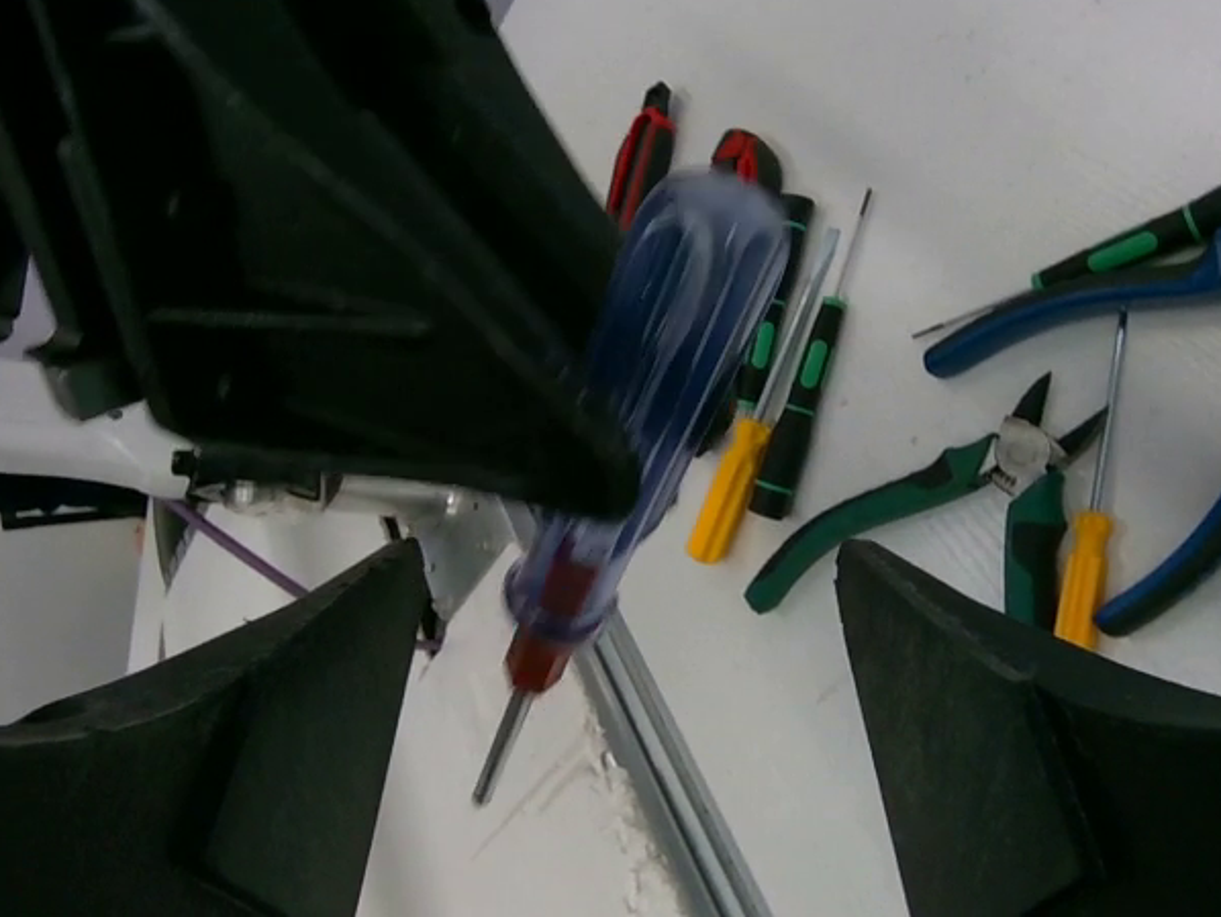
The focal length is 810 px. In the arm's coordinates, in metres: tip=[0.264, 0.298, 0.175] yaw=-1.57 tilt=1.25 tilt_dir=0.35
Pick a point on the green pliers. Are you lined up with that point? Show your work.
Green pliers: pixel (1019, 458)
Spot straight below the gripper: (1017, 592)
Offset right in the picture ~ 0.011 m
Offset up in the picture ~ 0.043 m
Picture right, in the arm's axes = (cos(yaw), sin(yaw)) = (cos(-1.57), sin(-1.57)) = (0.001, -1.000)
Picture up, in the arm's axes = (-sin(yaw), cos(yaw)) = (1.000, 0.001)
Move = offset right * picture right + offset up * picture up = 0.011 * (0.001, -1.000) + 0.043 * (1.000, 0.001) = (0.043, -0.011) m
Target = tip + move = (0.264, 0.298) + (0.043, -0.011) = (0.307, 0.287) m
Length of the move = sqrt(0.043**2 + (-0.011)**2) = 0.044 m
Lined up (within 0.02 m)? 0.044 >= 0.02, so no
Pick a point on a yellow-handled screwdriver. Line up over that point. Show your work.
Yellow-handled screwdriver: pixel (734, 483)
Spot straight below the gripper: (1017, 592)
Offset right in the picture ~ -0.112 m
Offset up in the picture ~ 0.053 m
Picture right, in the arm's axes = (cos(yaw), sin(yaw)) = (cos(-1.57), sin(-1.57)) = (0.001, -1.000)
Picture up, in the arm's axes = (-sin(yaw), cos(yaw)) = (1.000, 0.001)
Move = offset right * picture right + offset up * picture up = -0.112 * (0.001, -1.000) + 0.053 * (1.000, 0.001) = (0.053, 0.112) m
Target = tip + move = (0.264, 0.298) + (0.053, 0.112) = (0.317, 0.410) m
Length of the move = sqrt(0.053**2 + 0.112**2) = 0.124 m
Lined up to begin with (within 0.02 m)? 0.124 >= 0.02, so no
